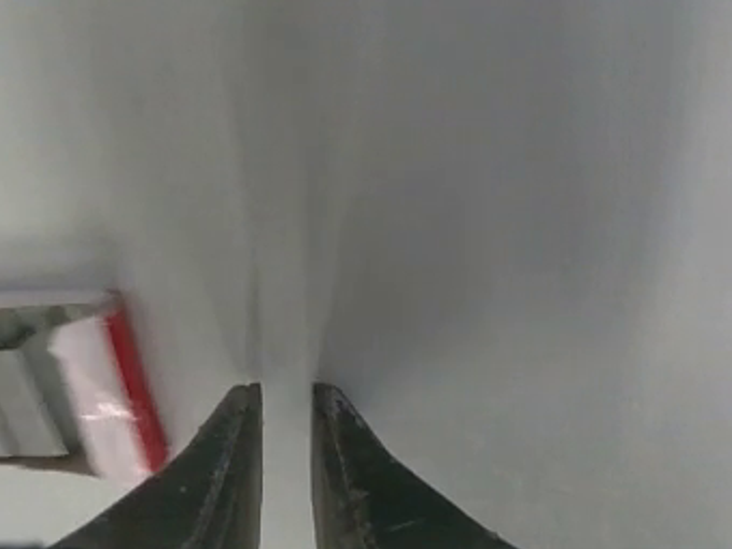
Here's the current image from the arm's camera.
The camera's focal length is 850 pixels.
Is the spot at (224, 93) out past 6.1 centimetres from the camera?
yep
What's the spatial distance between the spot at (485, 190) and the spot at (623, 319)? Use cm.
2.7 centimetres
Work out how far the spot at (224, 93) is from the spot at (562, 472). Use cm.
8.2 centimetres
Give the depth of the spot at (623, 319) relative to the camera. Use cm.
12.5 centimetres
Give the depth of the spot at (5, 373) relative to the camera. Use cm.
16.7 centimetres
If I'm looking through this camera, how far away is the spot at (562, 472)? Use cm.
14.0 centimetres
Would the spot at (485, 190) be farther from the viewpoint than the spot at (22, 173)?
nope
